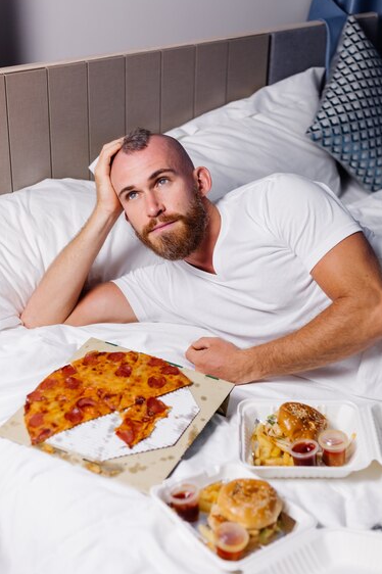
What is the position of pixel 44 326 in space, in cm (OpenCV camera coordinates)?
(-35, 9, 187)

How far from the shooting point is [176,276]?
1.89m

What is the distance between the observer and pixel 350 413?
4.98ft

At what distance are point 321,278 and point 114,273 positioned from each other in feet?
2.10

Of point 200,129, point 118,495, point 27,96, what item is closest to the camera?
point 118,495

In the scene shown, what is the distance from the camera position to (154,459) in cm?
136

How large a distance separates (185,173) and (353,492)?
0.81m

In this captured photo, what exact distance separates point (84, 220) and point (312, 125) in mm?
945

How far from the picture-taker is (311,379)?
1739mm

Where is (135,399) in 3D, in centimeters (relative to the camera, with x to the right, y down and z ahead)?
(-10, 21, 148)

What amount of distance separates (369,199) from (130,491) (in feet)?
5.07

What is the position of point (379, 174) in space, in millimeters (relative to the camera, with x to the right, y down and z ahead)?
(637, -381, 2681)

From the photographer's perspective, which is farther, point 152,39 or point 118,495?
point 152,39

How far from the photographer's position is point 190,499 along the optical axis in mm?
1236

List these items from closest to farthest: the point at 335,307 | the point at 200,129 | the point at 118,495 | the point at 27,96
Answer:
the point at 118,495 < the point at 335,307 < the point at 27,96 < the point at 200,129

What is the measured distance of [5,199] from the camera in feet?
6.55

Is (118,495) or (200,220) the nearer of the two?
(118,495)

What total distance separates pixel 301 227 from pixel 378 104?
1.26m

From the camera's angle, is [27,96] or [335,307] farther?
[27,96]

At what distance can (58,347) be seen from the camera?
5.70ft

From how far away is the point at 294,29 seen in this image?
2.75m

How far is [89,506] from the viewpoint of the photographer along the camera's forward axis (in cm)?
129

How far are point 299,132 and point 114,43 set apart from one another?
66 centimetres
